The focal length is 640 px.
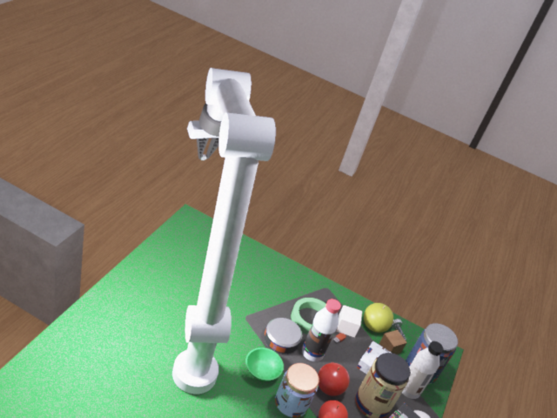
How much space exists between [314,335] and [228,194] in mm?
491

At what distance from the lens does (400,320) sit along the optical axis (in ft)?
5.241

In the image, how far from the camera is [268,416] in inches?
52.13

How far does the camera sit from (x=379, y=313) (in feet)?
5.073

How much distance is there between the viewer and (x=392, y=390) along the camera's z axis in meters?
1.312

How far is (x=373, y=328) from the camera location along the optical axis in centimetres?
155.4

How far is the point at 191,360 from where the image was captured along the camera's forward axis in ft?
4.222

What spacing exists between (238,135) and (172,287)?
0.638 meters

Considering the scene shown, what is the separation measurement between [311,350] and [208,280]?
0.392 meters

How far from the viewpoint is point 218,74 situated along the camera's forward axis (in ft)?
4.086

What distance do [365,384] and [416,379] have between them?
13.1cm

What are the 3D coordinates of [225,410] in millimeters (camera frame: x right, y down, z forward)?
(-109, 416, 1310)

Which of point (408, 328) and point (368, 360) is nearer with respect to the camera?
point (368, 360)

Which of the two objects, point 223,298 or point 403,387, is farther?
point 403,387

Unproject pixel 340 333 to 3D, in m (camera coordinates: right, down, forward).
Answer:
(0.150, 0.299, 1.539)

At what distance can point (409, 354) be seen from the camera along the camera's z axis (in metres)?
1.502

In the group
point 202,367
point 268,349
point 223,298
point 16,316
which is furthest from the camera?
point 16,316

